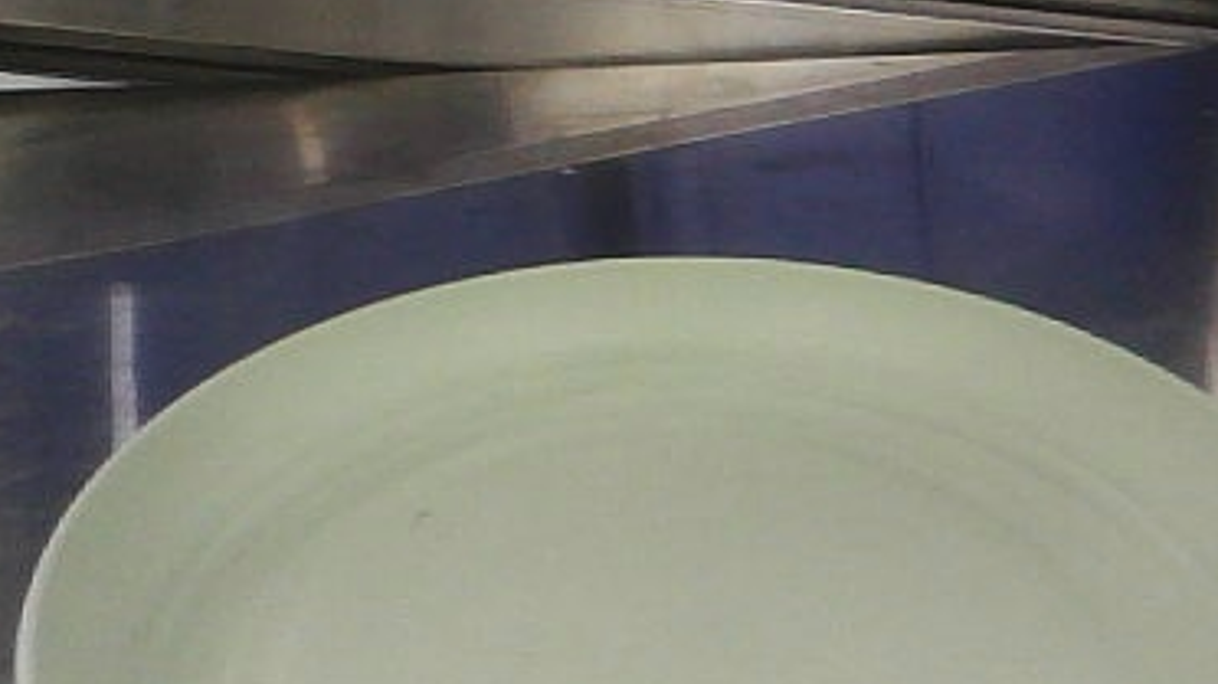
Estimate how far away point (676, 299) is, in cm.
38.1
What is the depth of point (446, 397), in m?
0.37
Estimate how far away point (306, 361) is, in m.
0.35
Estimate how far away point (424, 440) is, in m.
0.36
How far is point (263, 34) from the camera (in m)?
0.62
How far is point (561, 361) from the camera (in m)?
0.38
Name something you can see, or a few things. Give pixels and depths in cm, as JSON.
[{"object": "pale green round plate", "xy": [607, 659], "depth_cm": 28.6}, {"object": "stainless steel shelf rack", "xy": [112, 99], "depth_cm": 66.8}]
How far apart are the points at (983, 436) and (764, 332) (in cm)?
5.8
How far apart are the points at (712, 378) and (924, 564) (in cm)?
8.0
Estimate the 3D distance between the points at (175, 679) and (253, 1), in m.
0.38
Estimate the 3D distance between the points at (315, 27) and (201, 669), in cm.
37.2
